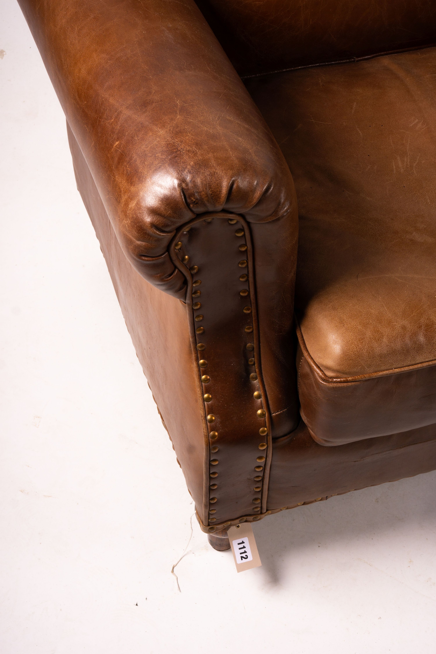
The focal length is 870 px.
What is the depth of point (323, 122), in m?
1.354
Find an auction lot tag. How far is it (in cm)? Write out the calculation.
Position in the image: (244, 547)
Endpoints: (238, 524), (248, 569)
Apparent size = sqrt((248 - 238)^2 + (569 - 524)^2) = 46 px
Actual size: about 7.0 cm
Depth = focal length * actual size / apparent size = 870 * 7.0 / 46 = 132.4 cm
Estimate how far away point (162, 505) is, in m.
1.443
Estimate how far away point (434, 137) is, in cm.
132.9
